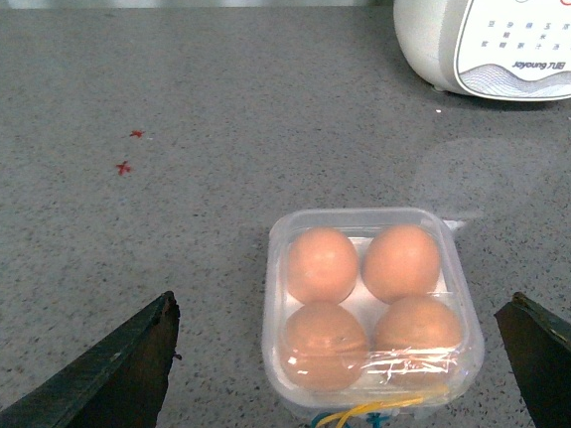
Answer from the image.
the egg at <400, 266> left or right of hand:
right
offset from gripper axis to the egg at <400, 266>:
0.041 metres to the right, 0.052 metres down
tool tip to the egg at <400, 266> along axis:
0.088 metres
